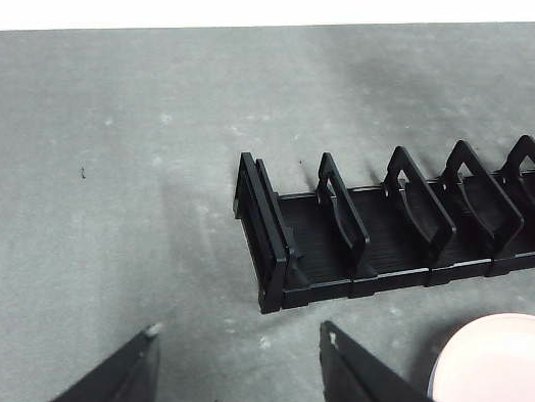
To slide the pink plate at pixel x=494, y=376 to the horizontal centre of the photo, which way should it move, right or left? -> left
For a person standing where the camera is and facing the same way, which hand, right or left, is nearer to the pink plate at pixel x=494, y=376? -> right
